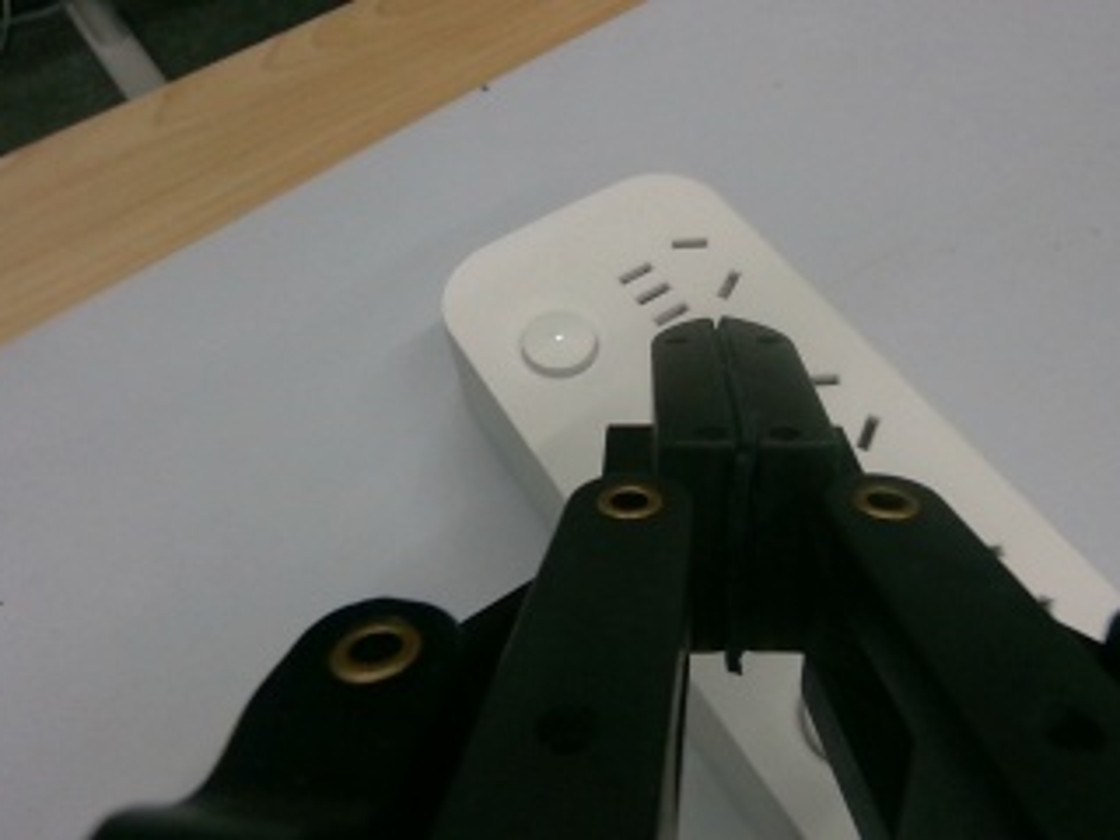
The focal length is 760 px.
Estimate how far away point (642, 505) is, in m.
0.075
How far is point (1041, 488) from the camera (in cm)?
17.1
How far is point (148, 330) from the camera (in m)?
0.185
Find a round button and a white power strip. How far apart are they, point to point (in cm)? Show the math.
Round button: pixel (561, 341), depth ≈ 14.8 cm
White power strip: pixel (642, 257), depth ≈ 16.2 cm
Difference in the image plane ≈ 2.5 cm
Depth difference = 16.2 − 14.8 = 1.4 cm
Straight-line distance = √(difference in the image plane² + depth difference²) = √(2.5² + 1.4²) = 2.9 cm
